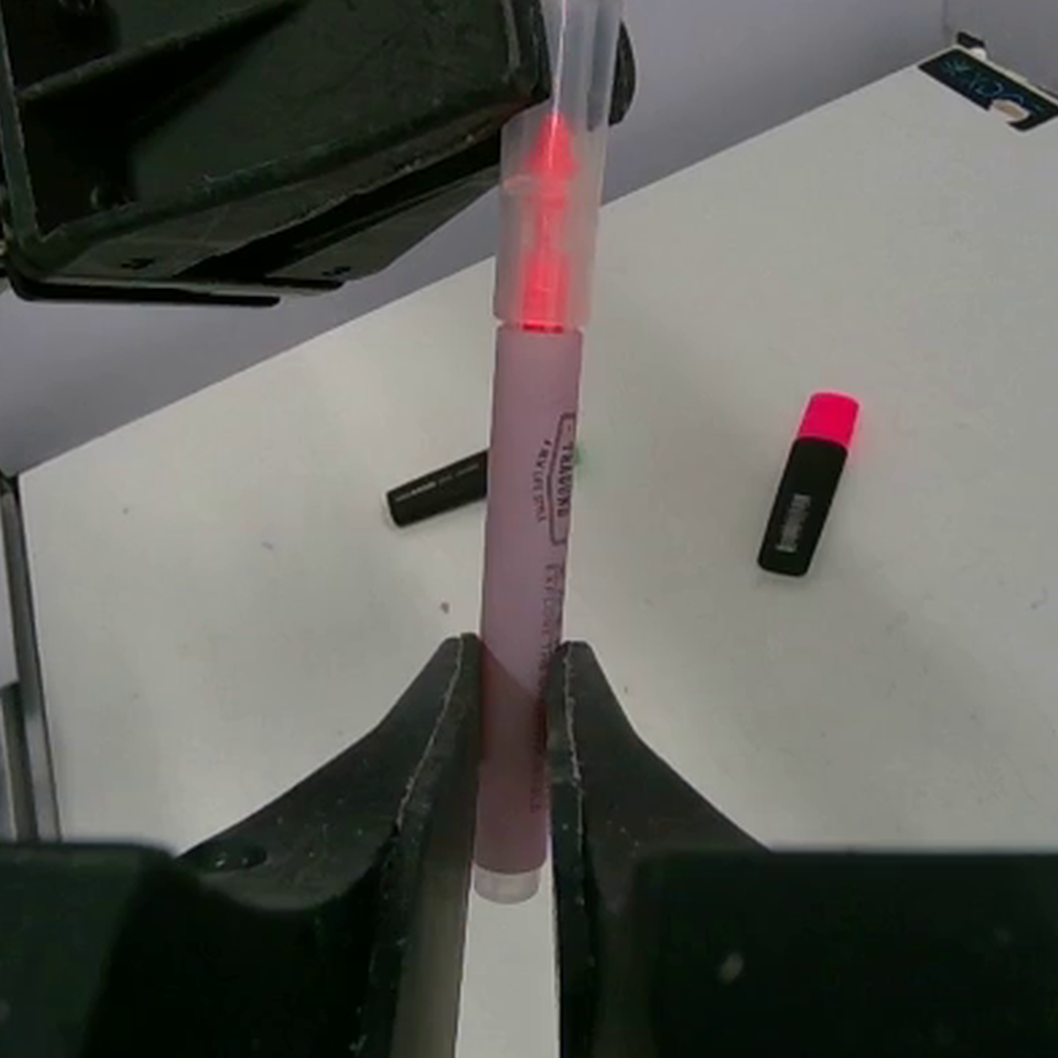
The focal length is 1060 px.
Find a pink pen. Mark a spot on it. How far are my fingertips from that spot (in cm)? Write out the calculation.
Where the fingertips would meet: pixel (519, 666), depth ~ 14.9 cm
Pink pen: pixel (553, 144), depth ~ 12.6 cm
Forward = object depth - fingertip depth = 12.6 - 14.9 = -2.3 cm
Right of the fingertips ~ 0.5 cm
Down from the fingertips ~ -6.5 cm
Straight-line distance = sqrt(forward**2 + right**2 + down**2) = sqrt((-2.3)**2 + 0.5**2 + (-6.5)**2) = 6.9 cm
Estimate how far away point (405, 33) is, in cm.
12.6
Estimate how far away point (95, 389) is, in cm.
69.6
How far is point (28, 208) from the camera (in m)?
0.15
